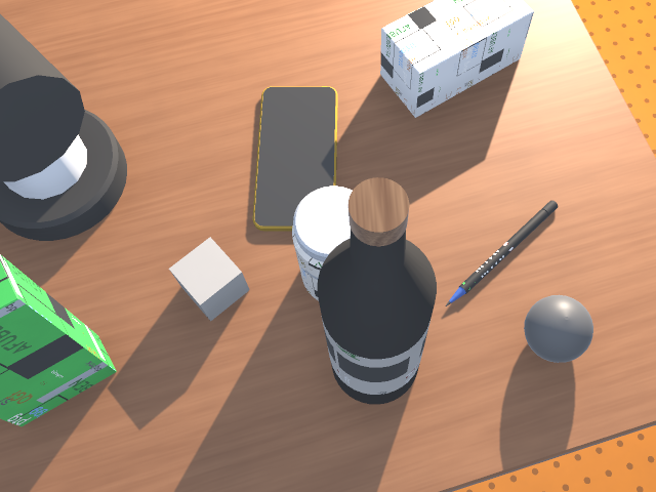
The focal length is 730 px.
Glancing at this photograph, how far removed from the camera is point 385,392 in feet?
1.88

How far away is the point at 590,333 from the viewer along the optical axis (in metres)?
0.58

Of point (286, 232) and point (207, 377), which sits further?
point (286, 232)

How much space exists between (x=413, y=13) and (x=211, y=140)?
9.15 inches

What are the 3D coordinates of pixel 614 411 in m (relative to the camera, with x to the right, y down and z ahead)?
(0.242, 0.140, 0.600)

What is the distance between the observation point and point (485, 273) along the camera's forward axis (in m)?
0.65

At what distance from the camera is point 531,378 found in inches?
24.23

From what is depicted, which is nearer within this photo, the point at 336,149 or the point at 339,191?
the point at 339,191

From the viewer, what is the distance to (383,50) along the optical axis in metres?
0.71

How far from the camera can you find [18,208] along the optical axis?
669mm

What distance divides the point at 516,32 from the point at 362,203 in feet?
1.39

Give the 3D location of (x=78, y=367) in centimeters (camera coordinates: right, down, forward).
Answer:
(-19.8, 9.7, 59.0)

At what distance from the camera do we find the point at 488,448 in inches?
23.41

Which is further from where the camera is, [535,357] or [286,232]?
[286,232]

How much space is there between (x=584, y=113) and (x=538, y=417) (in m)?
0.31

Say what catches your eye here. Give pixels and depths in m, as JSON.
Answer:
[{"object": "phone", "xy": [293, 151], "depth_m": 0.709}, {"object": "box", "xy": [451, 48], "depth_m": 0.670}, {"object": "pen", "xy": [504, 250], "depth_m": 0.654}]

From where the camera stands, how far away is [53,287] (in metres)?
0.67

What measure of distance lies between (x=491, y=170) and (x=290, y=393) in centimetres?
28.6
